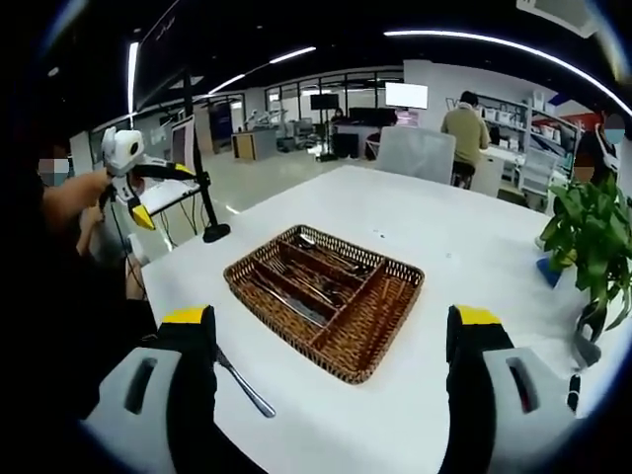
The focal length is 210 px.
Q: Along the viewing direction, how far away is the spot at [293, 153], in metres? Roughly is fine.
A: about 5.3 m
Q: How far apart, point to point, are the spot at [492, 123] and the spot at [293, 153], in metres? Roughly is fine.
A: about 5.2 m
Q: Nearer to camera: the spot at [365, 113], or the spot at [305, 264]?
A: the spot at [305, 264]
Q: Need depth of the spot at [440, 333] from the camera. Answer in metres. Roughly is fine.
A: about 0.3 m
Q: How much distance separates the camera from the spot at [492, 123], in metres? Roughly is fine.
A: about 3.4 m
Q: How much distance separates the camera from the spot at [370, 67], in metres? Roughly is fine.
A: about 4.7 m
